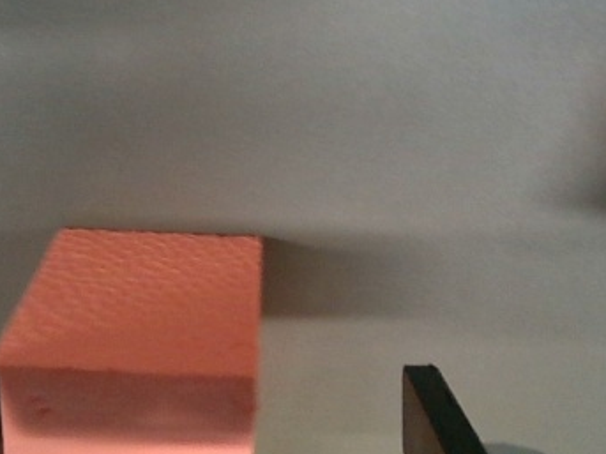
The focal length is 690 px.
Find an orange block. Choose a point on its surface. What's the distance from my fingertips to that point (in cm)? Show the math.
Where the fingertips would meet: pixel (202, 378), depth: about 16.4 cm
Orange block: pixel (128, 348), depth: about 15.4 cm
Forward = object depth - fingertip depth = 15.4 - 16.4 = -1.0 cm
Right of the fingertips: about -1.6 cm
Down from the fingertips: about -1.0 cm
Total distance = sqrt(forward^2 + right^2 + down^2) = sqrt((-1.0)^2 + (-1.6)^2 + (-1.0)^2) = 2.1 cm
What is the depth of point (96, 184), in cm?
19.5
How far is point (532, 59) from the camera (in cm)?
17.6
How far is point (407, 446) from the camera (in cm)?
14.5
